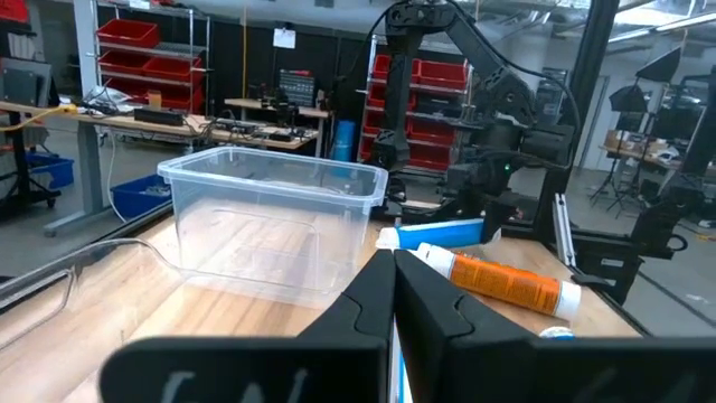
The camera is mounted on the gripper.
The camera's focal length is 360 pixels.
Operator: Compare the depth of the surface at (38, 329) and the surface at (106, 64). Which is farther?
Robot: the surface at (106, 64)
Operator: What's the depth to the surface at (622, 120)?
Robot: 460 centimetres
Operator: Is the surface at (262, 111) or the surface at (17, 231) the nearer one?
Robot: the surface at (17, 231)
